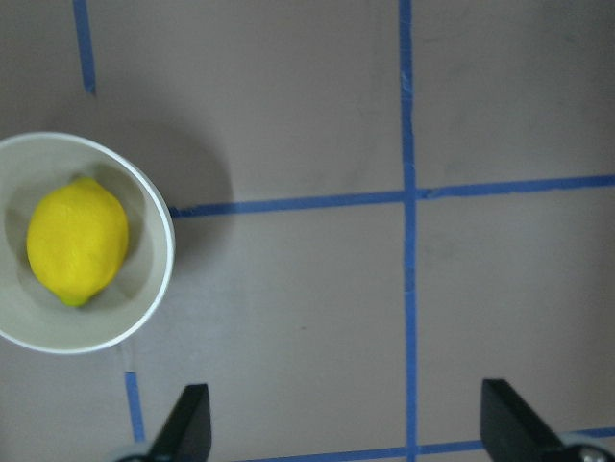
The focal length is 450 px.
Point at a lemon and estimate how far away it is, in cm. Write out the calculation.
Location: (78, 230)
Edges: (40, 281), (114, 196)
Span in the image = sqrt((114 - 40)^2 + (281 - 196)^2) = 113 px
Actual span: about 7.8 cm
Distance from the camera = focal length * actual span / span in the image = 450 * 7.8 / 113 = 31.1 cm
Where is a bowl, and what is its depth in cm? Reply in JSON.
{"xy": [41, 161], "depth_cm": 32.0}
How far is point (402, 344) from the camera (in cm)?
39.3
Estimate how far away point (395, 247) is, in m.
0.376
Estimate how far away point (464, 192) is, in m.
0.368
